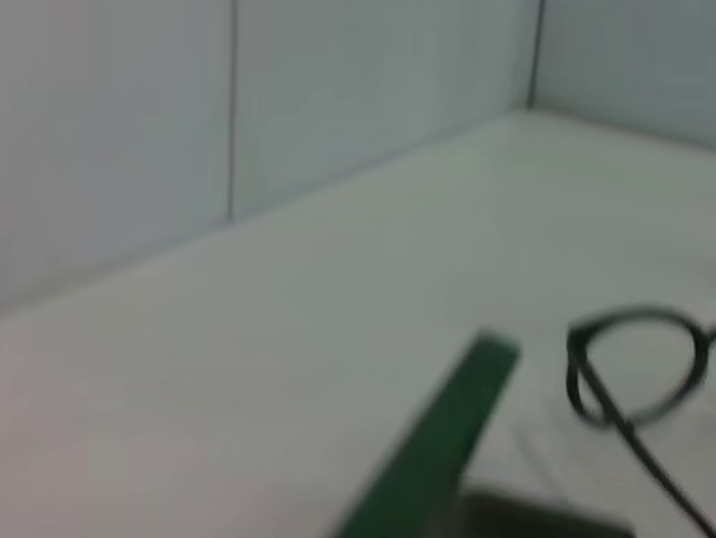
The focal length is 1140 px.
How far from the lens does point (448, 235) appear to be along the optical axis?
67.4 cm

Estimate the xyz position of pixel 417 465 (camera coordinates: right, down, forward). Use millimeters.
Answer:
(16, 53, 309)

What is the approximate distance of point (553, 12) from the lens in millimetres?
943

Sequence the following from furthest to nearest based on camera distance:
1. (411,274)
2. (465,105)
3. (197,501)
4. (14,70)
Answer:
(465,105)
(411,274)
(14,70)
(197,501)

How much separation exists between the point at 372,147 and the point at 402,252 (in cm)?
15.0

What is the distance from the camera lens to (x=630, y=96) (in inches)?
36.32

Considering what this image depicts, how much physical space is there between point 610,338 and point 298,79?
245 mm

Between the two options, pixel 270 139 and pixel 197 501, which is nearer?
pixel 197 501

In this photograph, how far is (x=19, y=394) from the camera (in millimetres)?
478

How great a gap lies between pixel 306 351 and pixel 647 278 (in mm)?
217

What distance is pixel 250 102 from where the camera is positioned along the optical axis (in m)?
0.643

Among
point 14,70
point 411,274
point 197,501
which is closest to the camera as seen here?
point 197,501

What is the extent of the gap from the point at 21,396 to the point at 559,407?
0.732 ft

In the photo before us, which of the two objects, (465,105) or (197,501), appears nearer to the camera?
(197,501)

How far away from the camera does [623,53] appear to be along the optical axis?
3.007 ft

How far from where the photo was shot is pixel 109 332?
0.532m

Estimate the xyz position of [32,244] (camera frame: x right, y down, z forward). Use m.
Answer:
(-0.149, -0.012, 0.541)

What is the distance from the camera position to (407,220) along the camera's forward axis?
2.270 ft

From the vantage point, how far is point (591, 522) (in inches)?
15.48

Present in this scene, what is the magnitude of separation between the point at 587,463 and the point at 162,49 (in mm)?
288

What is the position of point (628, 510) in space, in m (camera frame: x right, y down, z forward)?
(0.101, 0.090, 0.428)

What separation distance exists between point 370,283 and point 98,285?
136mm

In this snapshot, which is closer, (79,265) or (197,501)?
(197,501)
